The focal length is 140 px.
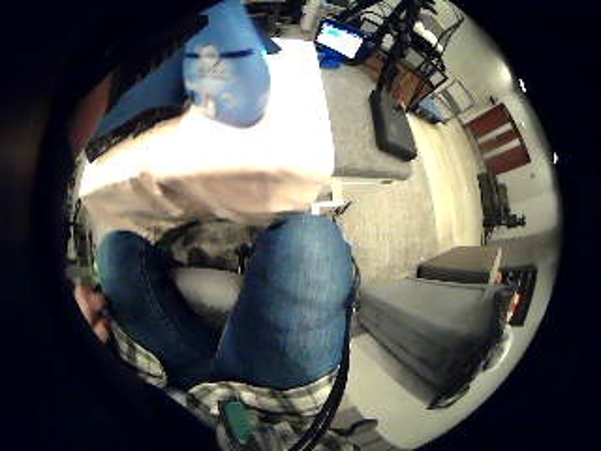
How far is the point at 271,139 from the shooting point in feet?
0.478

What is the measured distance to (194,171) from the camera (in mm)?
129

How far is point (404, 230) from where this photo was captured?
81.6 centimetres

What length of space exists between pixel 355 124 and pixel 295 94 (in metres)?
0.098

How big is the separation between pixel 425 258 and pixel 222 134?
125.9cm

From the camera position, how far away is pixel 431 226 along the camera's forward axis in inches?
34.35

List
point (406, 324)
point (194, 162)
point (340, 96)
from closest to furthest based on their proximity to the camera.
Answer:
point (194, 162)
point (340, 96)
point (406, 324)

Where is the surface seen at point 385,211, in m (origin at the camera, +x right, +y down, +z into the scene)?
(0.508, -0.037, 0.815)

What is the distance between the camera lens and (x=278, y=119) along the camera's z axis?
151 millimetres

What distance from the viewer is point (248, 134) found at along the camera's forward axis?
5.62 inches

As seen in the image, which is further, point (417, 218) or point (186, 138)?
point (417, 218)

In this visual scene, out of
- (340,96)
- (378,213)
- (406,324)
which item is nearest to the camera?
(340,96)

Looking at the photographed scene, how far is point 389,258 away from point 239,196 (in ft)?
2.896

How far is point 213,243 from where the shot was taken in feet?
1.949

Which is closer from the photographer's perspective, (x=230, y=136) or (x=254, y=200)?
(x=230, y=136)

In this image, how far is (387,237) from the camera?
0.786 metres

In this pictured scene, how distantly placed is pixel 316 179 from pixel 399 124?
6.46 inches

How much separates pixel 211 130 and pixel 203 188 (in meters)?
0.077

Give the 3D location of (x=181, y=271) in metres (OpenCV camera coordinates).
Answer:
(-0.282, 0.124, 0.242)

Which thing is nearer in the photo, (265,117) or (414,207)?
(265,117)

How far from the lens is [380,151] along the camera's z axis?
0.180 meters

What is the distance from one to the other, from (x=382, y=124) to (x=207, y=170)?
9.38 inches

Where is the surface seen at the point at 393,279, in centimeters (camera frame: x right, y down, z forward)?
(55.0, 38.5, 74.6)
